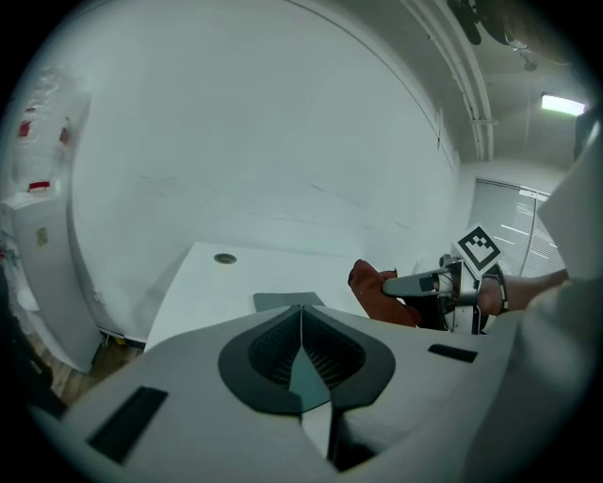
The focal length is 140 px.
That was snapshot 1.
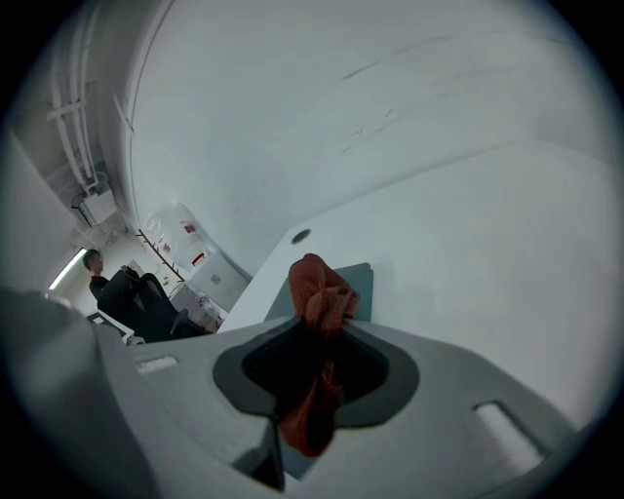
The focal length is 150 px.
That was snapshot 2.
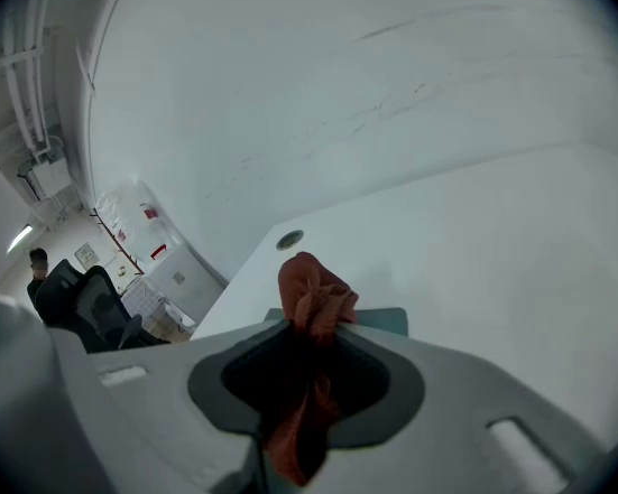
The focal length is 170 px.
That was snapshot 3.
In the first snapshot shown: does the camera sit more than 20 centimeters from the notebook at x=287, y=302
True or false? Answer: True.
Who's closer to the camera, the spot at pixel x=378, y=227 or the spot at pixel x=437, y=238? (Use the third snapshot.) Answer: The spot at pixel x=437, y=238.
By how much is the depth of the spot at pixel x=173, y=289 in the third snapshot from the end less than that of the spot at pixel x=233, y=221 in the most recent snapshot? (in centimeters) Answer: 40.6 centimeters.
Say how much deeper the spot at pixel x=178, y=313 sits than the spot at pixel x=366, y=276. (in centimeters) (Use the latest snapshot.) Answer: 74.3 centimeters.
